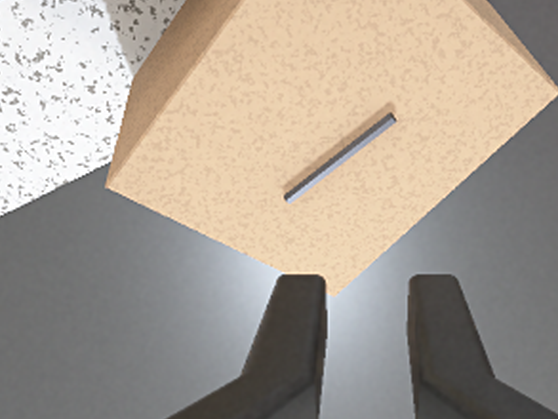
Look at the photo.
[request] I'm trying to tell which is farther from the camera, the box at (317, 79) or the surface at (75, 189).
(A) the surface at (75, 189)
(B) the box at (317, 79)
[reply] (A)
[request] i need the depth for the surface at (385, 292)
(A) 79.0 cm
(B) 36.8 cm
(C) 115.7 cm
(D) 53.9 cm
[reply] (B)
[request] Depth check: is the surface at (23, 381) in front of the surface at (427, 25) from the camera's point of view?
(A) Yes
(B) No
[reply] (B)
